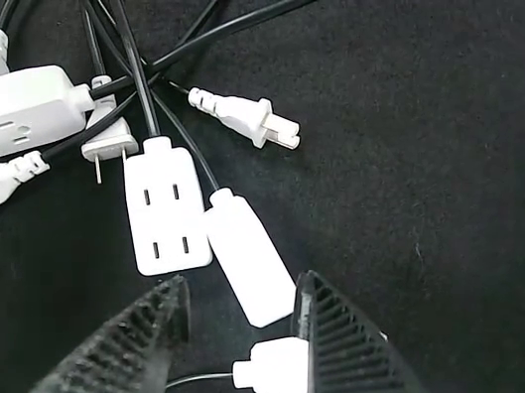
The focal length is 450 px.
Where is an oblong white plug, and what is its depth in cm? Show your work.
Location: (250, 258)
Edge pixels: (216, 192), (279, 318)
Apparent size = √((279 − 216)² + (318 − 192)²) = 141 px
Actual size ≈ 5.5 cm
Depth = focal length × actual size ÷ apparent size = 450 × 5.5 ÷ 141 = 17.6 cm
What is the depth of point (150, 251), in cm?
17.6
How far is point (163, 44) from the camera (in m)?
0.215
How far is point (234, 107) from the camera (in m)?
0.190
